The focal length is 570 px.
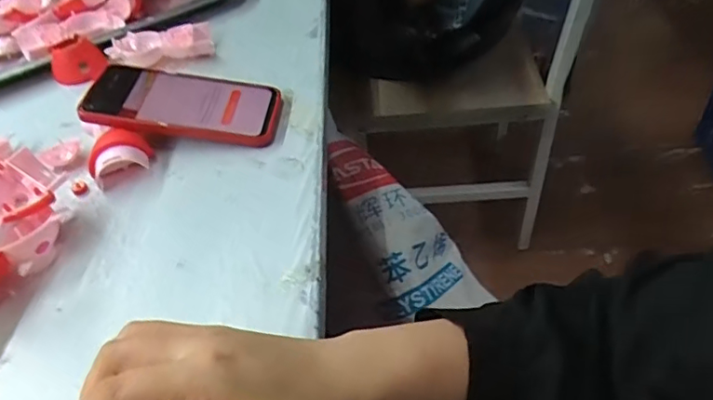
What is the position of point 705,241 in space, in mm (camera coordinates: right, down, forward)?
(772, 92, 1259)

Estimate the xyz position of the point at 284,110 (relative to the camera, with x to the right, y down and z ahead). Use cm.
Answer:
(-6.7, -8.3, 52.7)

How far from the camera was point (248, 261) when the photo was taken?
15.96 inches

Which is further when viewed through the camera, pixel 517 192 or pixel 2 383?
pixel 517 192

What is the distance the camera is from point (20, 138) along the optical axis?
1.818 ft

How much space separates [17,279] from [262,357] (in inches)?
9.87

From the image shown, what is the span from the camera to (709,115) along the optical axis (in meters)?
1.356

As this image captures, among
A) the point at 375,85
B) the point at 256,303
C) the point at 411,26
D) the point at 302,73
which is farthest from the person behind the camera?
the point at 375,85

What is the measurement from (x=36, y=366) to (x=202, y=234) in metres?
0.136

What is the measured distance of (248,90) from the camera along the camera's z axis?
1.716ft

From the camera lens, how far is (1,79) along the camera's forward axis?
0.587m

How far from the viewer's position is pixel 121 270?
1.349 ft

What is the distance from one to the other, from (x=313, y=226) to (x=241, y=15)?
0.359 meters

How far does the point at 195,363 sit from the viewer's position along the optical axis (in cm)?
25.6

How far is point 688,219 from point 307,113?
3.643ft

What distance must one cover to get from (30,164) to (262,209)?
0.185 m

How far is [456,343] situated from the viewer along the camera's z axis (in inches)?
12.75

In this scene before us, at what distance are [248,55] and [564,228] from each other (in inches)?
38.72

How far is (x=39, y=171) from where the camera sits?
1.458 ft

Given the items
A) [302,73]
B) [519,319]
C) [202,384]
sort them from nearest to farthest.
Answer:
[202,384], [519,319], [302,73]

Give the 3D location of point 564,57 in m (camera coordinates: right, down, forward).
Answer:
(0.319, -0.219, 0.871)

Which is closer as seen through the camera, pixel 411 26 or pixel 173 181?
pixel 173 181
